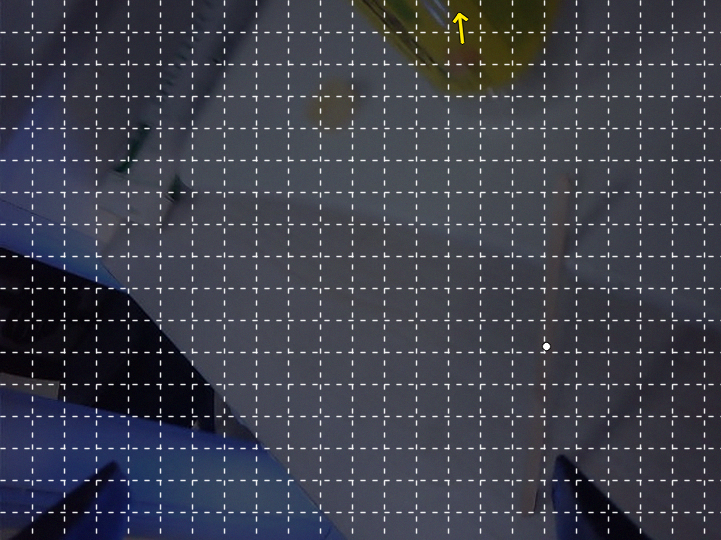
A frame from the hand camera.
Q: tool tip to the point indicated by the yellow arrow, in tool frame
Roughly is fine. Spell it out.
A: right by three centimetres; up by five centimetres; forward by fifteen centimetres
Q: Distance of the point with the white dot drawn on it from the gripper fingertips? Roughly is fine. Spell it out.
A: seventeen centimetres
